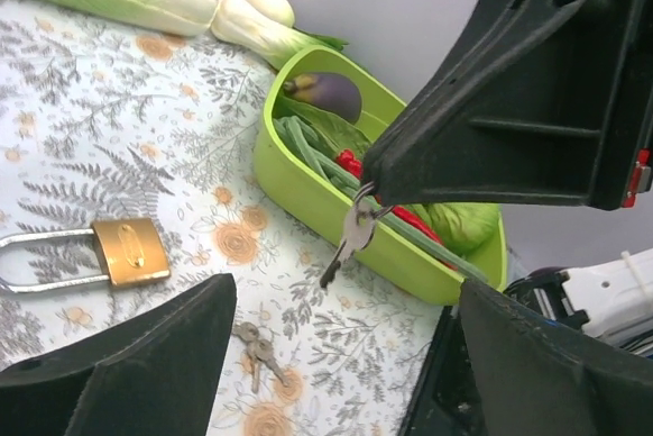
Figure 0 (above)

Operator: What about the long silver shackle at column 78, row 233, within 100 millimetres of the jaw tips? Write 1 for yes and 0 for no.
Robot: 0
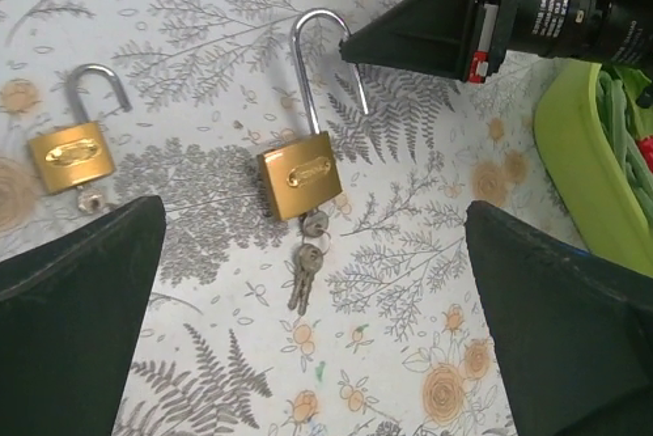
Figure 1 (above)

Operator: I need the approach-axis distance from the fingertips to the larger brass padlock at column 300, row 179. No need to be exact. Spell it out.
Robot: One hundred seventeen millimetres.
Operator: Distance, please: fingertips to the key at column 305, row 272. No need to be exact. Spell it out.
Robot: Two hundred four millimetres.
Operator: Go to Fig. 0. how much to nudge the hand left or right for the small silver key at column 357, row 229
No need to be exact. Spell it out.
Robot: Three millimetres right.
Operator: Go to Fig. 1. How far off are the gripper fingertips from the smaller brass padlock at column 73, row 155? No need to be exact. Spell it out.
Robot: One hundred eighty-four millimetres.
